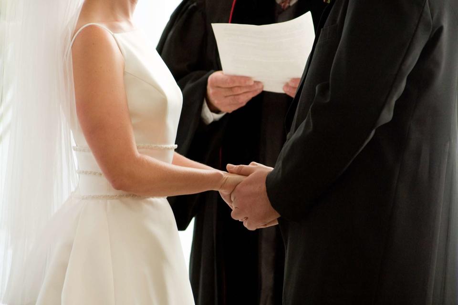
pixel (27, 95) or the white paper in front: Pixel (27, 95)
camera-to-pixel (347, 154) distance: 1.4 m
depth reading for pixel (355, 19): 1.4 m
pixel (118, 83) observed depth: 1.5 m
estimated 3D distance, pixel (118, 83) to the white paper located at (266, 50): 0.5 m
